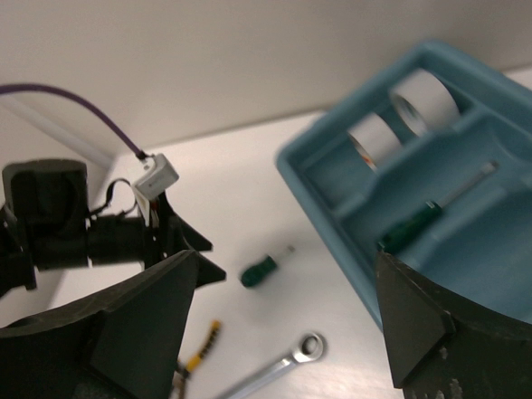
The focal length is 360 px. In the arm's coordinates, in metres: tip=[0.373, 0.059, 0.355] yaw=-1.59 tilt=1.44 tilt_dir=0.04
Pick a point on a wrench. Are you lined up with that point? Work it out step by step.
Wrench: at (310, 348)
Where the gripper would land if it went straight down: (424, 369)
Offset right in the picture ≈ -0.143 m
Offset up in the picture ≈ 0.036 m
Picture right, in the arm's axes = (cos(yaw), sin(yaw)) = (cos(-1.59), sin(-1.59)) = (-0.019, -1.000)
Picture up, in the arm's axes = (-sin(yaw), cos(yaw)) = (1.000, -0.019)
Move = offset right × picture right + offset up × picture up = -0.143 × (-0.019, -1.000) + 0.036 × (1.000, -0.019) = (0.039, 0.142) m
New position = tip + move = (0.373, 0.059) + (0.039, 0.142) = (0.412, 0.201) m
Distance to move = √(0.039² + 0.142²) = 0.147 m
Lined up (within 0.02 m)? 0.147 ≥ 0.02, so no
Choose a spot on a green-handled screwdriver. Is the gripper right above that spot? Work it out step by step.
Green-handled screwdriver: at (404, 231)
Where the gripper would land if it went straight down: (424, 369)
Offset right in the picture ≈ 0.009 m (measured parallel to the ground, though from here the point appears left of the landing spot)
Offset up in the picture ≈ 0.165 m
Picture right, in the arm's axes = (cos(yaw), sin(yaw)) = (cos(-1.59), sin(-1.59)) = (-0.019, -1.000)
Picture up, in the arm's axes = (-sin(yaw), cos(yaw)) = (1.000, -0.019)
Move = offset right × picture right + offset up × picture up = 0.009 × (-0.019, -1.000) + 0.165 × (1.000, -0.019) = (0.165, -0.012) m
New position = tip + move = (0.373, 0.059) + (0.165, -0.012) = (0.538, 0.047) m
Distance to move = √(0.165² + (-0.012)²) = 0.165 m
Lined up (within 0.02 m)? 0.165 ≥ 0.02, so no
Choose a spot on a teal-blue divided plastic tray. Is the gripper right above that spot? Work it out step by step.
Teal-blue divided plastic tray: at (501, 248)
Where the gripper would land if it went straight down: (424, 369)
Offset right in the picture ≈ 0.113 m
Offset up in the picture ≈ 0.122 m
Picture right, in the arm's axes = (cos(yaw), sin(yaw)) = (cos(-1.59), sin(-1.59)) = (-0.019, -1.000)
Picture up, in the arm's axes = (-sin(yaw), cos(yaw)) = (1.000, -0.019)
Move = offset right × picture right + offset up × picture up = 0.113 × (-0.019, -1.000) + 0.122 × (1.000, -0.019) = (0.120, -0.115) m
New position = tip + move = (0.373, 0.059) + (0.120, -0.115) = (0.493, -0.056) m
Distance to move = √(0.120² + (-0.115)²) = 0.166 m
Lined up (within 0.02 m)? 0.166 ≥ 0.02, so no
